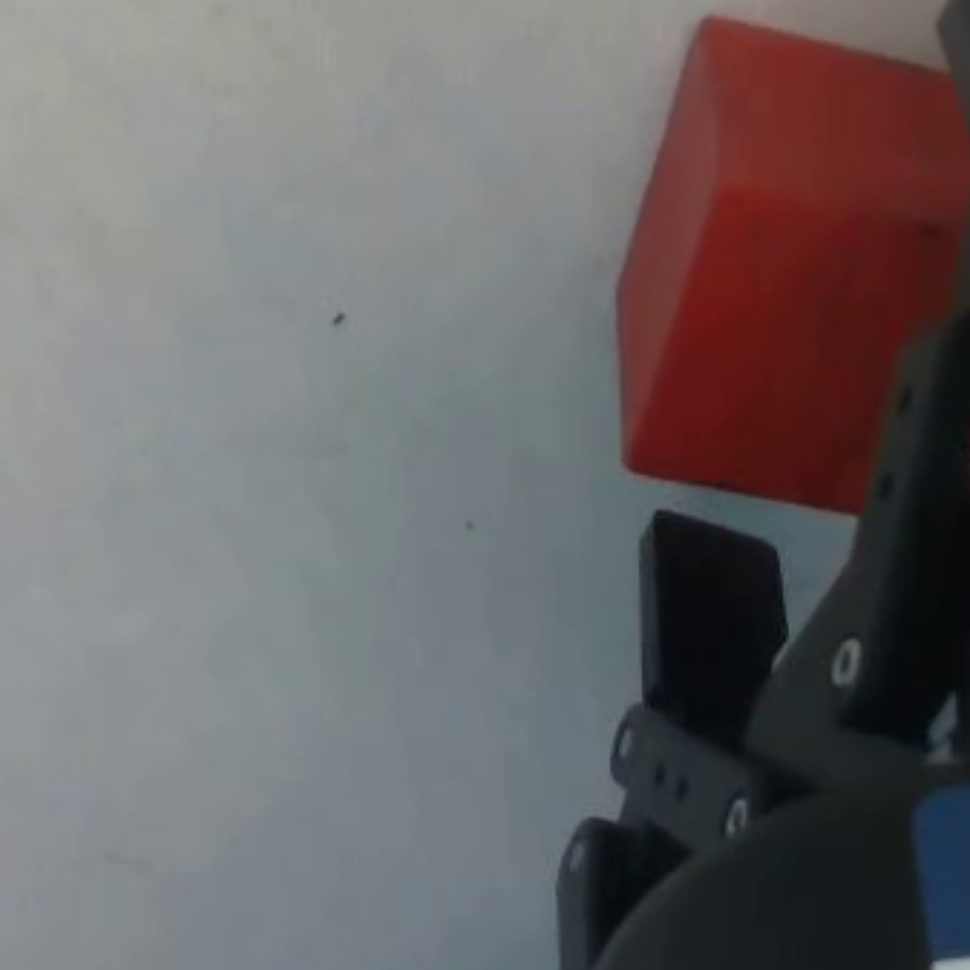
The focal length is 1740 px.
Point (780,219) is 51 millimetres above the table.
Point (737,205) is 51 millimetres above the table.
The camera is 247 millimetres above the table.
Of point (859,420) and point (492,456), point (492,456) is lower.
